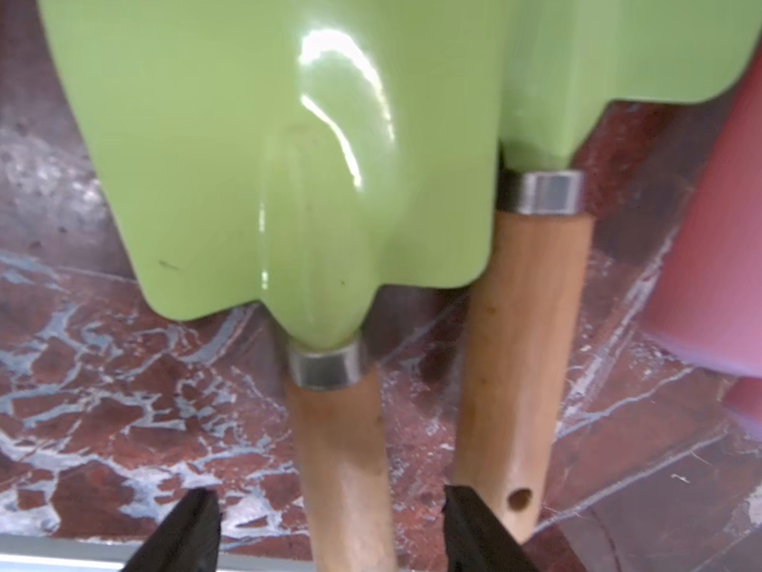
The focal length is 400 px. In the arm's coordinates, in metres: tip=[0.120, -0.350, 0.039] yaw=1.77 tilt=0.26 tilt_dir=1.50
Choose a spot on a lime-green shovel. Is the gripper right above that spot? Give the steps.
Lime-green shovel: at (281, 65)
Where the gripper would land: (327, 503)
Offset right in the image ≈ -0.003 m
Offset up in the image ≈ 0.087 m
Image right, in the arm's axes = (cos(yaw), sin(yaw)) = (cos(1.77), sin(1.77)) = (-0.198, 0.980)
Image up, in the arm's axes = (-sin(yaw), cos(yaw)) = (-0.980, -0.198)
Move = offset right × image right + offset up × image up = -0.003 × (-0.198, 0.980) + 0.087 × (-0.980, -0.198) = (-0.085, -0.020) m
New position = tip + move = (0.120, -0.350) + (-0.085, -0.020) = (0.035, -0.370) m
Length of the move = √((-0.085)² + (-0.020)²) = 0.087 m
Lined up (within 0.02 m)? 0.087 ≥ 0.02, so no
